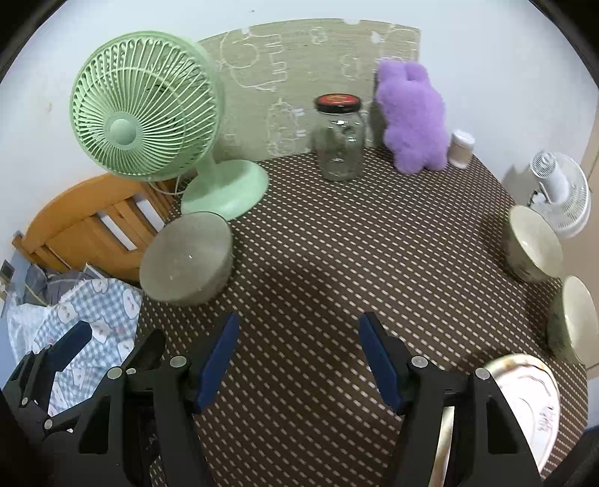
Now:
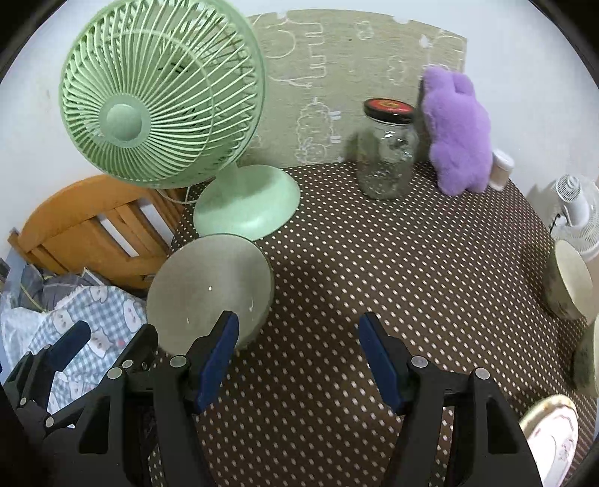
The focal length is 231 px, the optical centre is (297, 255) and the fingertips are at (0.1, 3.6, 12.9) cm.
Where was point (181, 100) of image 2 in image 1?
[163, 113]
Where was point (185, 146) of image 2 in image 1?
[167, 146]
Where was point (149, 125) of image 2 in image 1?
[142, 133]
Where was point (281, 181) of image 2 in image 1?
[252, 172]
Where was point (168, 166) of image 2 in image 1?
[156, 162]
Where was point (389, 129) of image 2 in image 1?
[337, 119]
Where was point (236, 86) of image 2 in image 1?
[200, 100]
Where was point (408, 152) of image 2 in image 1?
[352, 137]
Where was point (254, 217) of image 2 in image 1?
[229, 201]
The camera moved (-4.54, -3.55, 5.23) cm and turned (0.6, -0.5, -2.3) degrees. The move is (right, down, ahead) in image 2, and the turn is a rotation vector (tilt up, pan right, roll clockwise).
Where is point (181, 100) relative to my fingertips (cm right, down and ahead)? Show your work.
Match in image 1: (163, 113)
Lens distortion: too large to triangulate
Depth by eye ~ 11.4 cm
Right of the camera ~ -7.9 cm
Down from the camera ~ -10.5 cm
Offset = (right, down, depth) - fingertips = (-7.9, -10.5, 11.4) - (0.1, 3.6, 12.9) = (-8.0, -14.1, -1.5) cm
Between the fingers? no
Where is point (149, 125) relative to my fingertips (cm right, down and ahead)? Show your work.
Match in image 1: (142, 133)
Lens distortion: too large to triangulate
Depth by eye ~ 12.3 cm
Right of the camera ~ -10.8 cm
Down from the camera ~ -9.5 cm
Offset = (right, down, depth) - fingertips = (-10.8, -9.5, 12.3) - (0.1, 3.6, 12.9) = (-10.9, -13.1, -0.6) cm
Between the fingers? no
